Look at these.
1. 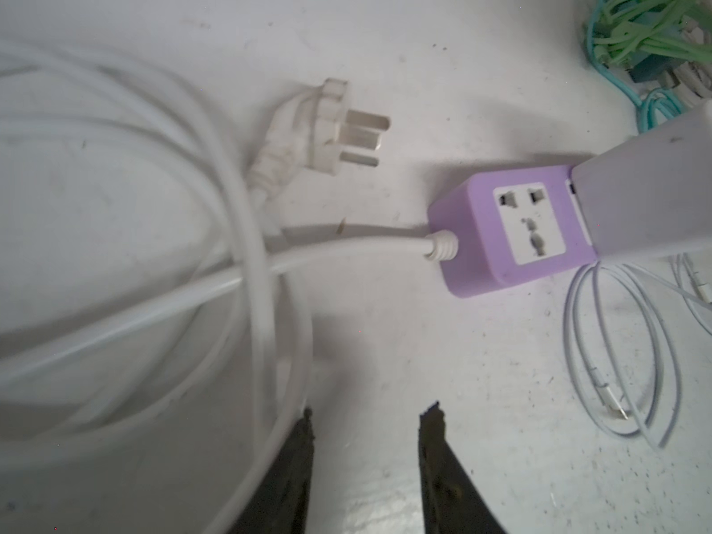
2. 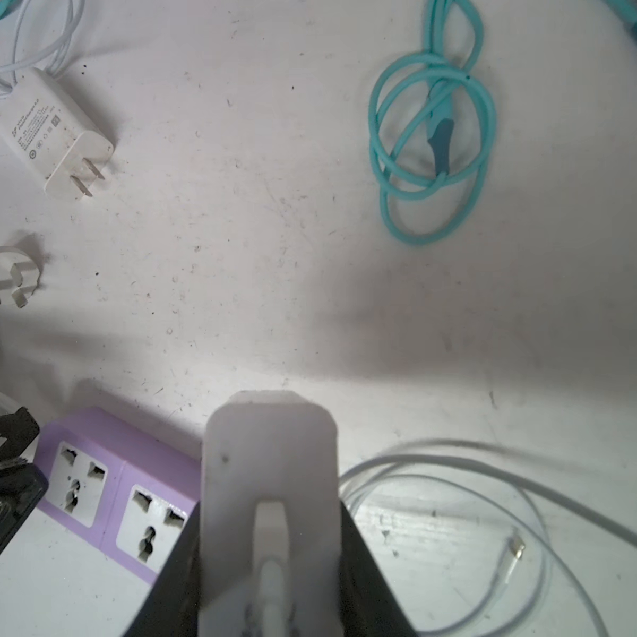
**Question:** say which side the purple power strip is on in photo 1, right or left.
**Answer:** right

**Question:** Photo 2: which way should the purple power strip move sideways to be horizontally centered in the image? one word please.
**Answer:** right

